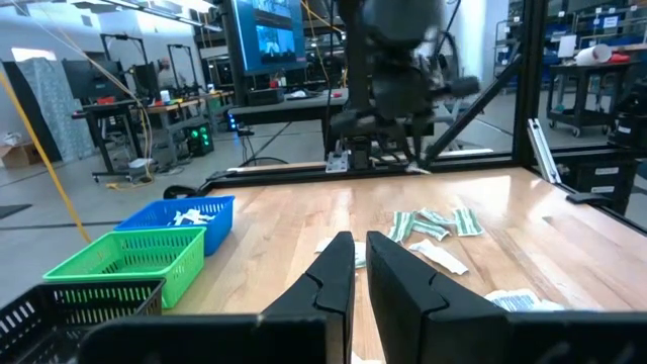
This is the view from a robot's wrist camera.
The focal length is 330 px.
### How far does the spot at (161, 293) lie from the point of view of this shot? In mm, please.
338 mm

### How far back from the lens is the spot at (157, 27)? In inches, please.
164.8 in

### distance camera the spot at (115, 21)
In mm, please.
3898 mm

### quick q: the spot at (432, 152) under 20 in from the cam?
no

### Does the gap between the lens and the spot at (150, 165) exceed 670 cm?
no

